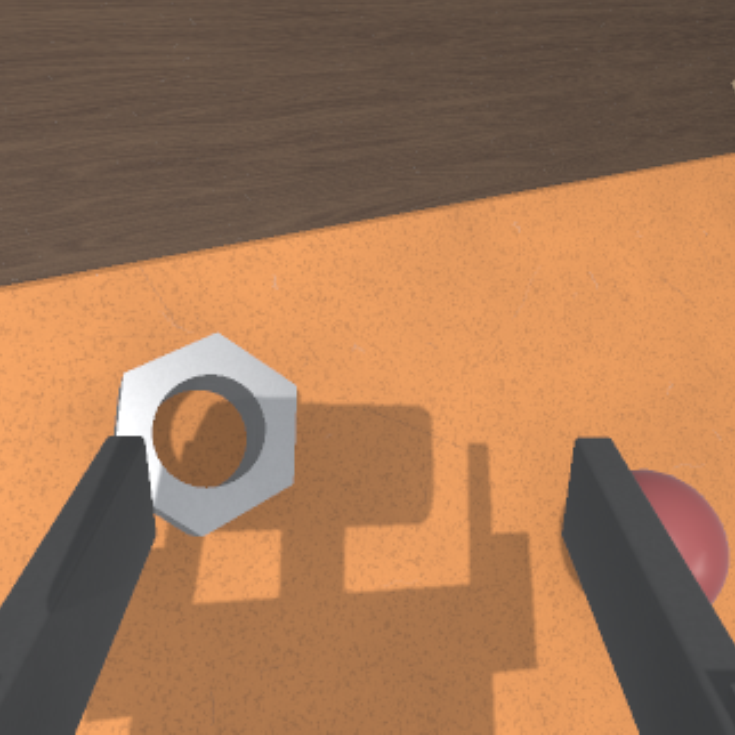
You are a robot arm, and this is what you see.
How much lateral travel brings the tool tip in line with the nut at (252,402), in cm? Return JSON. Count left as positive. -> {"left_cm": 2.6}
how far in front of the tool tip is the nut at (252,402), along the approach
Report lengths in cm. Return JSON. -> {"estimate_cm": 5.2}
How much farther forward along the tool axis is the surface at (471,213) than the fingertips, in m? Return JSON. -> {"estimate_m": 0.126}
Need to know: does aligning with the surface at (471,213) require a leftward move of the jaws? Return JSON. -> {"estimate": false}
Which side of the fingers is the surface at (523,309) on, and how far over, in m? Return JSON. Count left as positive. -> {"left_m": -0.051}
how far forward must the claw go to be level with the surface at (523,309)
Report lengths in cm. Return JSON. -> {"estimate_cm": 11.2}
